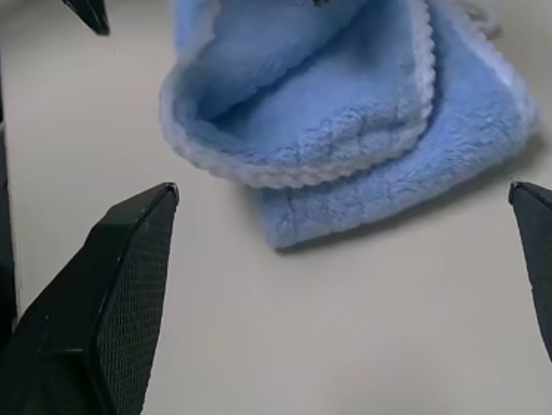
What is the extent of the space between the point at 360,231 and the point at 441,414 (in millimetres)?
80

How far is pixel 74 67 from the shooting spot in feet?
1.096

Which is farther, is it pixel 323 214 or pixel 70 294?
pixel 323 214

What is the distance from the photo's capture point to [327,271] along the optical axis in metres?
0.252

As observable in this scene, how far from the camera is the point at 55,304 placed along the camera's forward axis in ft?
0.292

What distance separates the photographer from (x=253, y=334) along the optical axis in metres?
0.249

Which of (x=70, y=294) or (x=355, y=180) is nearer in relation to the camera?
(x=70, y=294)

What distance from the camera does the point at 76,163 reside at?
30.4 centimetres

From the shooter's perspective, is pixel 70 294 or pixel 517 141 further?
pixel 517 141

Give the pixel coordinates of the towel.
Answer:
(304, 67)

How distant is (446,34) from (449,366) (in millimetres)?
146

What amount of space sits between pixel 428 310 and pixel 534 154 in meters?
0.081

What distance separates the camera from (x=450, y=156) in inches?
9.44

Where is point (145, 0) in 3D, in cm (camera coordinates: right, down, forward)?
(-7.8, -12.4, 34.4)

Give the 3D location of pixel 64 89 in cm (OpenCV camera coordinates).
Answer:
(-11.9, -6.7, 32.8)

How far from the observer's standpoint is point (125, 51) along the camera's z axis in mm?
331

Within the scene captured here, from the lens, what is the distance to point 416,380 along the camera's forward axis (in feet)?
0.736
